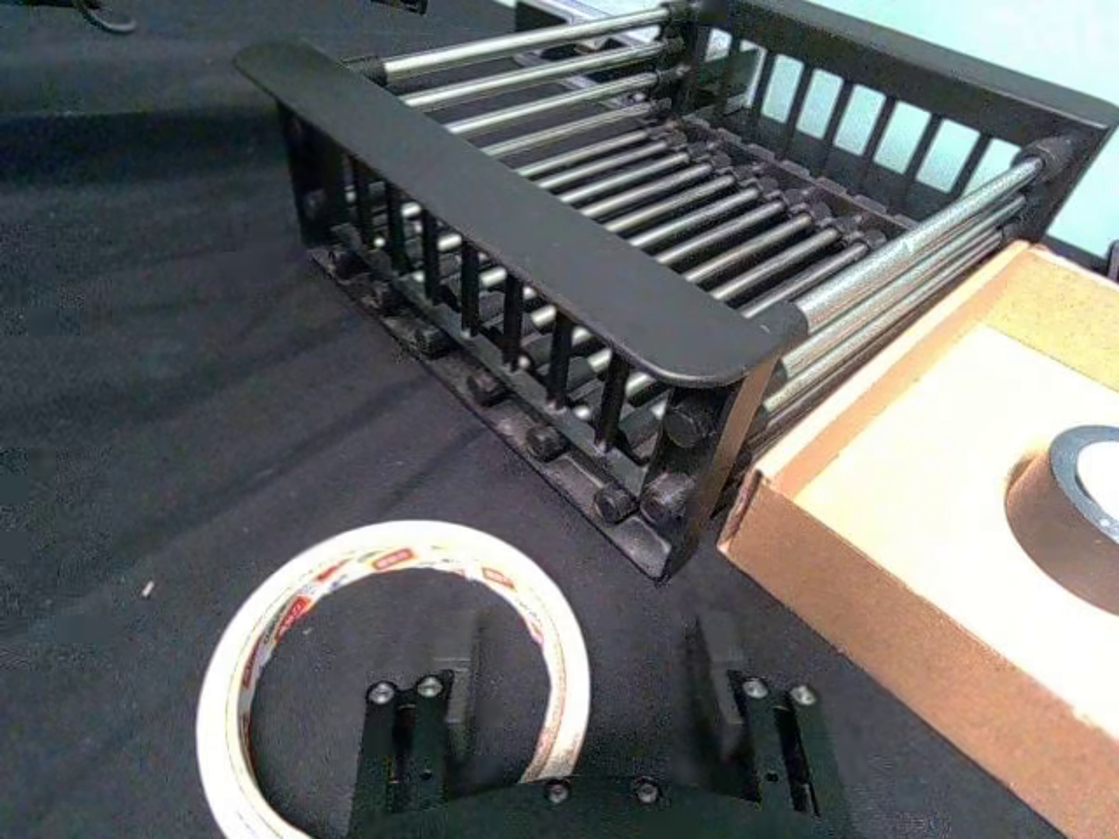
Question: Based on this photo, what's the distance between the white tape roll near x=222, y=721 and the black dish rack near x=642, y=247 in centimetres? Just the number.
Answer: 24.4

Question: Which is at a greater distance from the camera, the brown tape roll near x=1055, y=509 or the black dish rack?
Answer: black dish rack

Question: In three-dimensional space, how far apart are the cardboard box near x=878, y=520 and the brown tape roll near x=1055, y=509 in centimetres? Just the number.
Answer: 5.0

